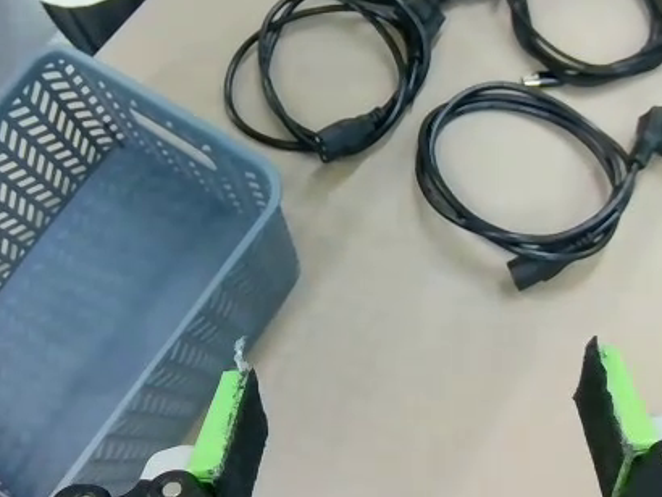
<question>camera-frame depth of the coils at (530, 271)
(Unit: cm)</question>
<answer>Depth: 37.2 cm.</answer>
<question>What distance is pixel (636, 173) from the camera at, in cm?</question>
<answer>Estimated at 37.7 cm.</answer>
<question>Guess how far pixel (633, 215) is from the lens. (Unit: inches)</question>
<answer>Estimated at 15.5 in.</answer>
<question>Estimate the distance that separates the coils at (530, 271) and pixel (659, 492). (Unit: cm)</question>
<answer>The distance is about 30.9 cm.</answer>
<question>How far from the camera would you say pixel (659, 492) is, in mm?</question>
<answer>75 mm or so.</answer>
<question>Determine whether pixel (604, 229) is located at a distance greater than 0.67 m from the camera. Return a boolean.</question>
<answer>false</answer>
